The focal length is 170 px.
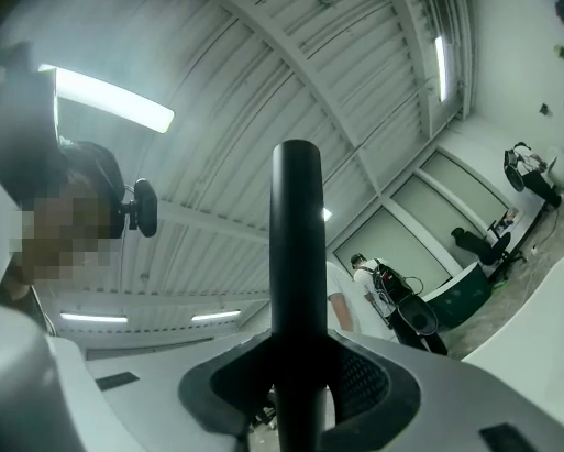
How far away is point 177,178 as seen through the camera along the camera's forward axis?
1593 mm

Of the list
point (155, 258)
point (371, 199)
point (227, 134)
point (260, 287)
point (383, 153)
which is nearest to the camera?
point (227, 134)

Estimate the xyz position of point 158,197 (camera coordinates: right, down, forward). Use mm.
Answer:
(-1305, -329, 1597)

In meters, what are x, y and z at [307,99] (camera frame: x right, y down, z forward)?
(0.234, -1.377, 1.592)

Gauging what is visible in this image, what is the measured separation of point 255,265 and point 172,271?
59.72 inches

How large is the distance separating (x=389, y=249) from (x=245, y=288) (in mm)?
3291

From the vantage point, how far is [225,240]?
97.08 inches

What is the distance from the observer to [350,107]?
1802 mm

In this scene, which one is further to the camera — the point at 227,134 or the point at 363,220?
the point at 363,220

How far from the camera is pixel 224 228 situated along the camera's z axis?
208.1 cm

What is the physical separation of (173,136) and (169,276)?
6.754 feet

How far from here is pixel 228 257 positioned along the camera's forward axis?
2734 millimetres

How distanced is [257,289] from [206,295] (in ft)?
4.328

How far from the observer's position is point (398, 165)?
2875 millimetres

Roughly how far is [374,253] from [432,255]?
1.141 metres

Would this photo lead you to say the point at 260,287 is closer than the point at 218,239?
No

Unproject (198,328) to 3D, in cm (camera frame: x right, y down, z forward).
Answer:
(-252.3, 287.3, 409.9)

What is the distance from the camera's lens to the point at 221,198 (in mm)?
1994

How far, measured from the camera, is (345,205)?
3.165 meters

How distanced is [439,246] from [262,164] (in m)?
3.125

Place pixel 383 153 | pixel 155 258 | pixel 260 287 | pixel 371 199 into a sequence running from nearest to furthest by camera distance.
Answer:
1. pixel 155 258
2. pixel 383 153
3. pixel 371 199
4. pixel 260 287

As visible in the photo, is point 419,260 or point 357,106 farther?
point 419,260

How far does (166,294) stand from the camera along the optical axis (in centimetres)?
257.1
